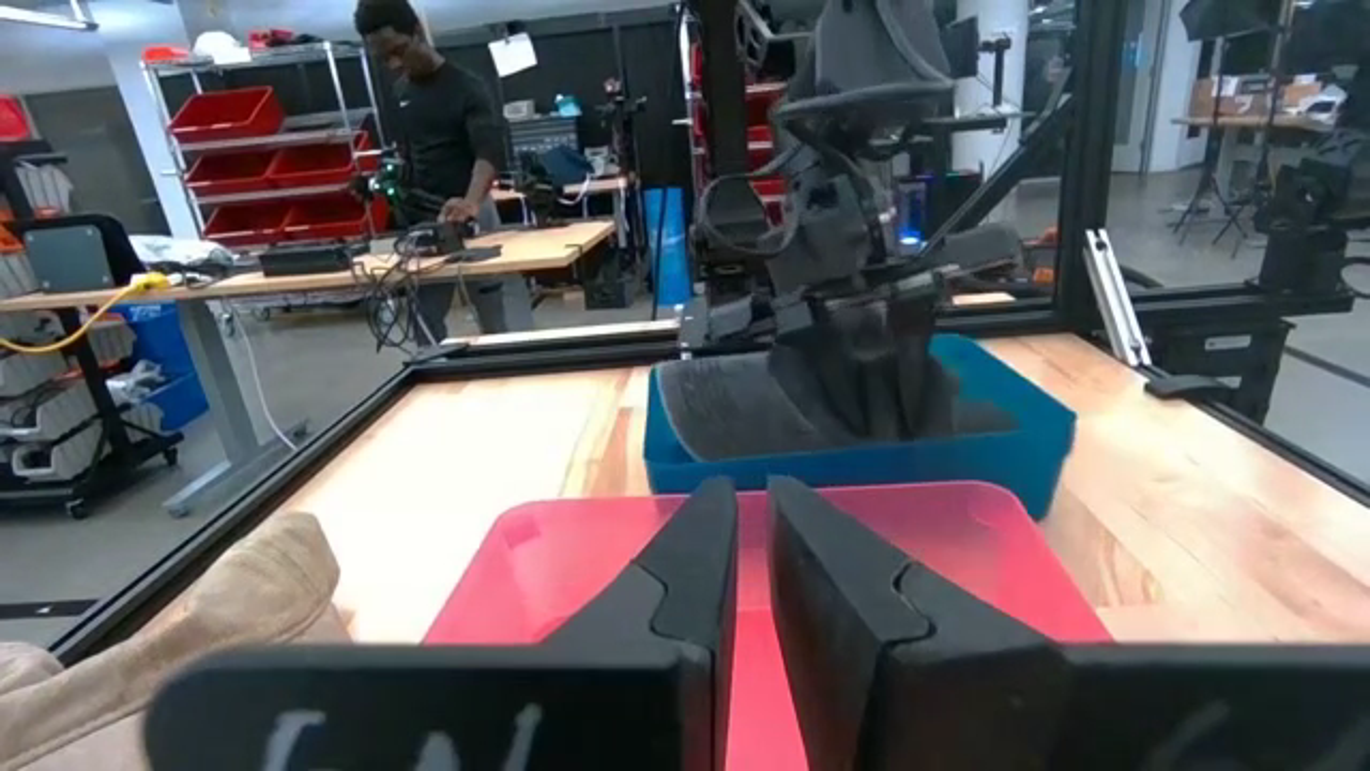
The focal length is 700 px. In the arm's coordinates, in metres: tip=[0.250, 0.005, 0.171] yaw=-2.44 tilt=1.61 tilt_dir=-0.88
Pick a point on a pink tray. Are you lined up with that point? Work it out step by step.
Pink tray: at (559, 547)
Spot straight below the gripper: below the image
Error right in the image ≈ -0.089 m
Error up in the image ≈ 0.219 m
Image right, in the arm's axes = (cos(yaw), sin(yaw)) = (cos(-2.44), sin(-2.44)) = (-0.764, -0.645)
Image up, in the arm's axes = (-sin(yaw), cos(yaw)) = (0.645, -0.764)
Move = error right × image right + error up × image up = -0.089 × (-0.764, -0.645) + 0.219 × (0.645, -0.764) = (0.209, -0.110) m
Target = tip + move = (0.250, 0.005) + (0.209, -0.110) = (0.459, -0.105) m
Distance to move = √(0.209² + (-0.110)²) = 0.236 m
Lined up (within 0.02 m)? 0.236 ≥ 0.02, so no
